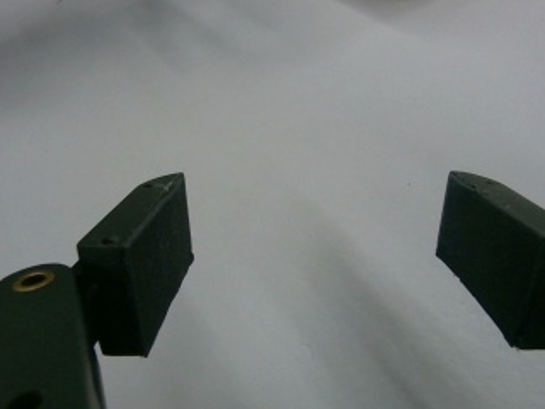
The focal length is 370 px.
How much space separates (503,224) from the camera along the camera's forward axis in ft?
0.255

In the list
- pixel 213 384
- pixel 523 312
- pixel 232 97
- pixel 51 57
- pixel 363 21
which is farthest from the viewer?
pixel 51 57

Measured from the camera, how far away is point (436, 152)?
0.580ft

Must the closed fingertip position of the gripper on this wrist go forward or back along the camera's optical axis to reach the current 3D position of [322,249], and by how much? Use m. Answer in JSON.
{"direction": "forward", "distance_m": 0.048}

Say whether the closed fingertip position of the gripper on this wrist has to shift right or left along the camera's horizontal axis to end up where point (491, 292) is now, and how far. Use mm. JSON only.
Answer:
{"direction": "right", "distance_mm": 36}

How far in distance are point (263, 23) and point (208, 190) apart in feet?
0.509

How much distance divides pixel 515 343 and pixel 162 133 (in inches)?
8.05

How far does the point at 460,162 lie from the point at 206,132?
0.138 metres

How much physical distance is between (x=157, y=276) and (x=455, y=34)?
234 mm

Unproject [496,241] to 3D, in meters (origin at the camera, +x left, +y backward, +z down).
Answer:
(-0.050, -0.080, 0.008)

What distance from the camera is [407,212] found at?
6.37 inches

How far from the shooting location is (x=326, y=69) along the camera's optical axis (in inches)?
9.10

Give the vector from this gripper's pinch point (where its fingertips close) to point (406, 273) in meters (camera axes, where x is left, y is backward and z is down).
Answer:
(-0.040, -0.034, 0.021)

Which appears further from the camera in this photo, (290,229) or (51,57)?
(51,57)

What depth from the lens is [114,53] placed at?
11.52 inches

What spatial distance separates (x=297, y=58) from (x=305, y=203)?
0.117 meters

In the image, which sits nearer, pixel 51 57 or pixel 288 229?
pixel 288 229

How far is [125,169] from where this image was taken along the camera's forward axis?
8.47 inches

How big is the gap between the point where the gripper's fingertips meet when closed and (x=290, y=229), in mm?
58

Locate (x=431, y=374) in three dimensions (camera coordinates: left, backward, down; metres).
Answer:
(-0.055, -0.124, 0.058)

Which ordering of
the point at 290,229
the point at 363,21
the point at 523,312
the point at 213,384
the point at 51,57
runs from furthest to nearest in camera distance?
the point at 51,57, the point at 363,21, the point at 290,229, the point at 213,384, the point at 523,312

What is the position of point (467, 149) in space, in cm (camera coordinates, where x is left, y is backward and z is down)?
(-9.4, -17.4, -2.7)

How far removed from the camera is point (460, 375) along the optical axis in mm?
122

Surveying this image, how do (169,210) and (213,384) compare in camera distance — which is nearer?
(169,210)

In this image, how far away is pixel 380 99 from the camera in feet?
0.675

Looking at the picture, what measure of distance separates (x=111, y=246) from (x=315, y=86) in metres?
0.183

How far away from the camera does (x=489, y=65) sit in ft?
0.668
